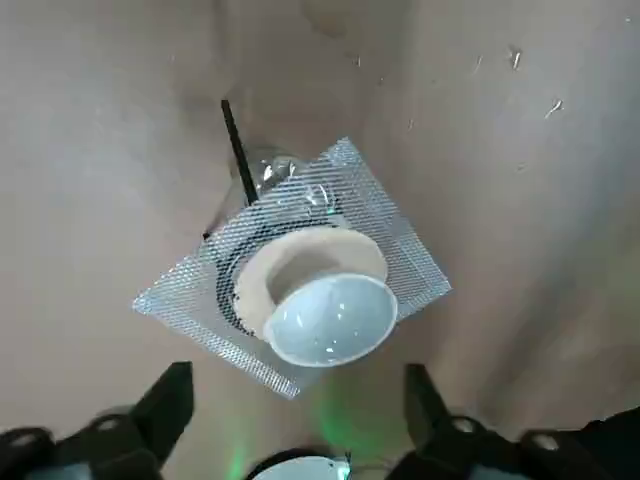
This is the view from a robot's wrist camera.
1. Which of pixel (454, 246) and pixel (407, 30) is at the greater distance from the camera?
Pixel (454, 246)
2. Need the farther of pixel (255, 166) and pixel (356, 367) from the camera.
Pixel (356, 367)
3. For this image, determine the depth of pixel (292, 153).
29.9 cm
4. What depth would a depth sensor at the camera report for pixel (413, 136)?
32.0 cm
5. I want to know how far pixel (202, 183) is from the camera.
29.4 cm
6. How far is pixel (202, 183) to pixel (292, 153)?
7.2 cm
